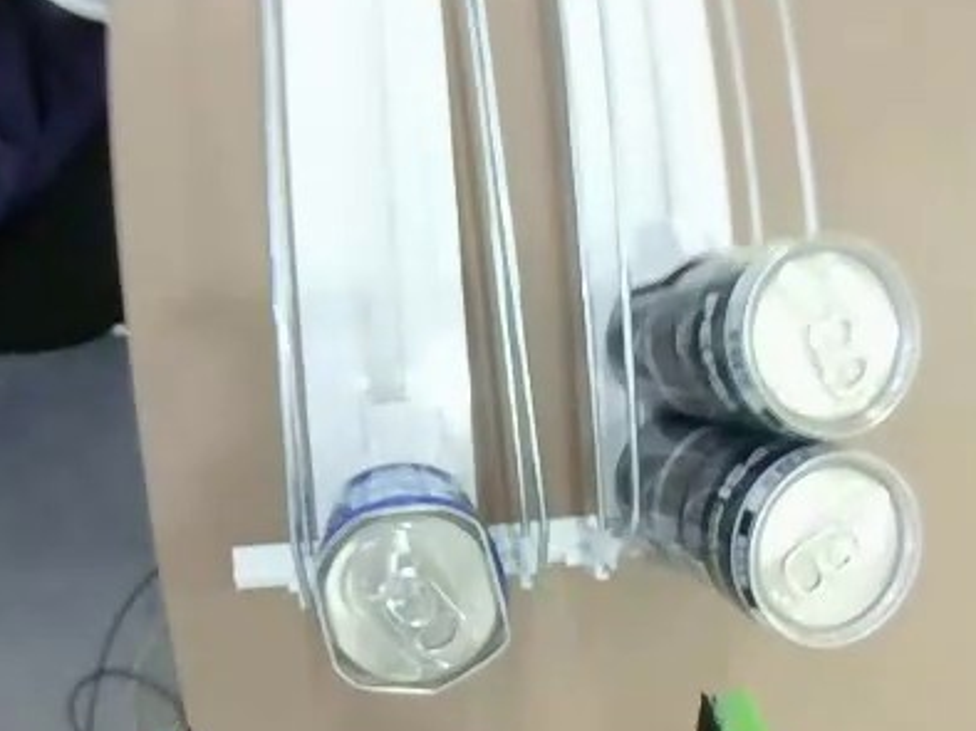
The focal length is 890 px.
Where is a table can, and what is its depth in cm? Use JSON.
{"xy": [414, 615], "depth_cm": 22.7}
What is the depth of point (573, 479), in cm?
37.0
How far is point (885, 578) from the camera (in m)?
0.230
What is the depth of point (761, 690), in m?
0.390
